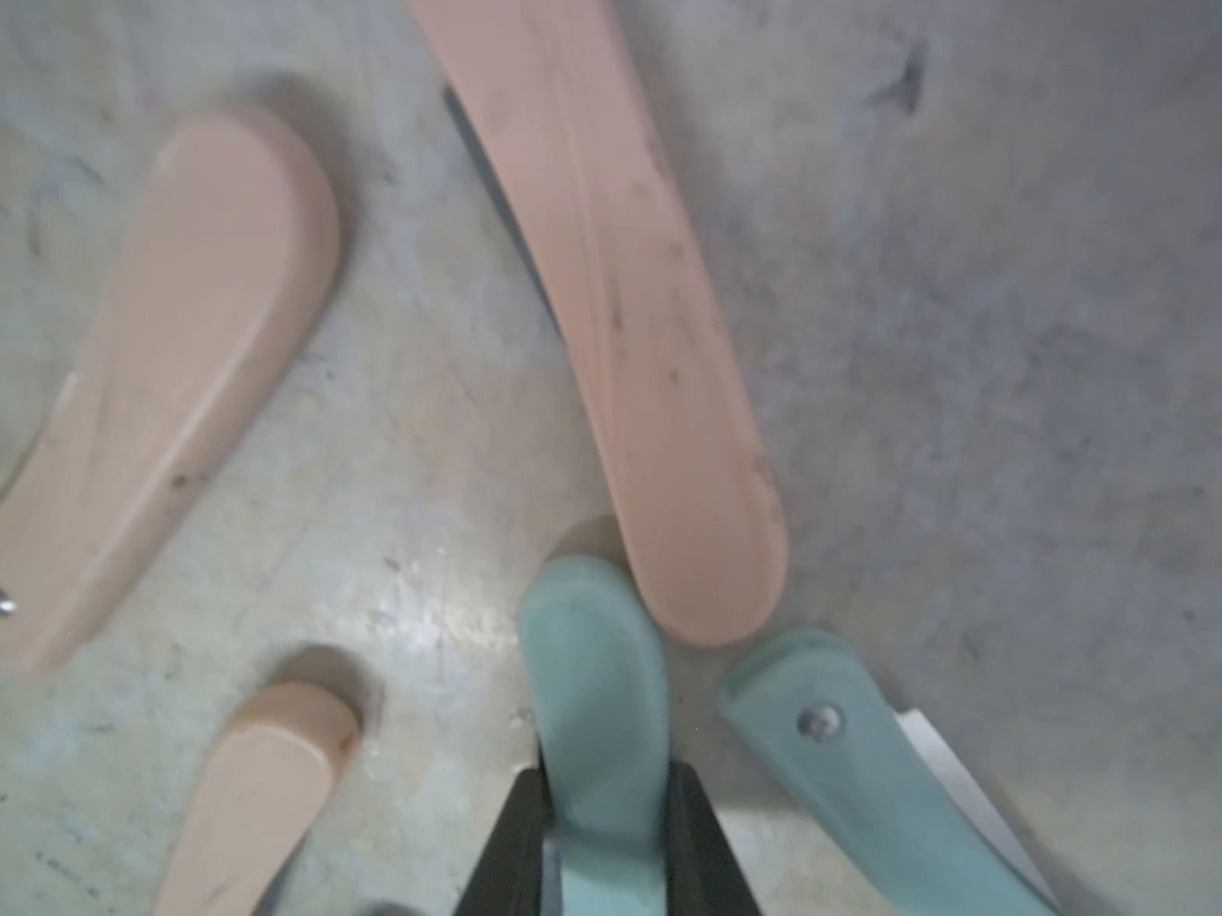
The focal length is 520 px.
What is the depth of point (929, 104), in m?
0.06
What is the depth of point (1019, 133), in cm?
6.4
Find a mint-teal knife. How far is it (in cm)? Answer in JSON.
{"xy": [596, 687], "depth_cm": 7.8}
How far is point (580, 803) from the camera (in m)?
0.08
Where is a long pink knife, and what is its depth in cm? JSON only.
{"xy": [616, 313], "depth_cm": 6.7}
